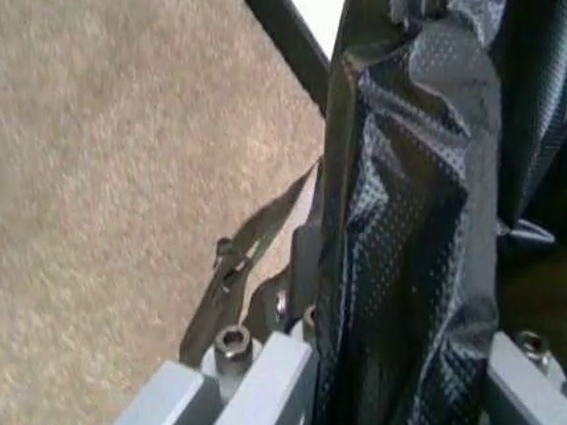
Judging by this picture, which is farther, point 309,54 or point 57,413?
point 309,54

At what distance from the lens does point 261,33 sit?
535 millimetres

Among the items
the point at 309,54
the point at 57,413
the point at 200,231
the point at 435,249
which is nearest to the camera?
the point at 435,249

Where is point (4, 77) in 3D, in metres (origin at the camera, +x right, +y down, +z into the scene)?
(-0.215, -0.079, 0.345)

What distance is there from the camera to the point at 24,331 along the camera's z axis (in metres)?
0.343

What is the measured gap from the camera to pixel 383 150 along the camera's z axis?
79mm

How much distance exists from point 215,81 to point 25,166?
20.3 centimetres

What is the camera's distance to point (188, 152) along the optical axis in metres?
0.457

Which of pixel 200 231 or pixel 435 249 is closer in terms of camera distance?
pixel 435 249

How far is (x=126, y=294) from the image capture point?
1.313 ft

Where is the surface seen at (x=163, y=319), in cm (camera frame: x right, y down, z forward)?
(-11.6, 7.8, 42.5)

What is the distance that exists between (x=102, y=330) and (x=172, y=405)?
342mm

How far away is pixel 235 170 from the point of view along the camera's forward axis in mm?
499

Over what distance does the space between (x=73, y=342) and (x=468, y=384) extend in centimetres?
36.2

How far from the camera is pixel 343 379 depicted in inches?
3.27

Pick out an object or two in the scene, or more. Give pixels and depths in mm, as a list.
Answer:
- garbage bag (416, 293): 76 mm

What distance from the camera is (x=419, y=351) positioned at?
2.95 inches

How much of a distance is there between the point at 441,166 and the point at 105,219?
36.8 centimetres
